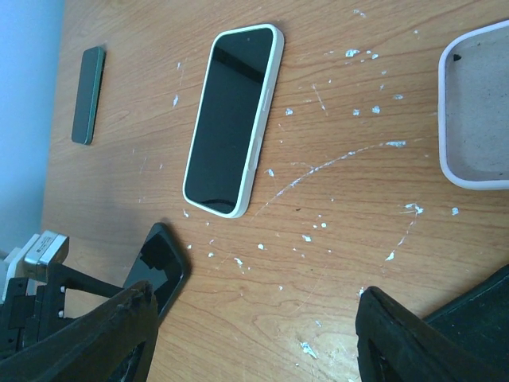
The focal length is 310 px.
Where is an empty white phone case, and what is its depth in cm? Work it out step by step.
Pixel: (477, 111)
Edge pixels: (473, 30), (473, 189)
Apparent size = 189 - 30 = 159 px
Physical size ≈ 7.7 cm
Depth = focal length × physical size / apparent size = 310 × 7.7 / 159 = 15.0 cm
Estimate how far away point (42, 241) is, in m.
0.316
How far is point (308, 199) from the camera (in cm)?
21.0
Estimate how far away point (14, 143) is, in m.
0.626
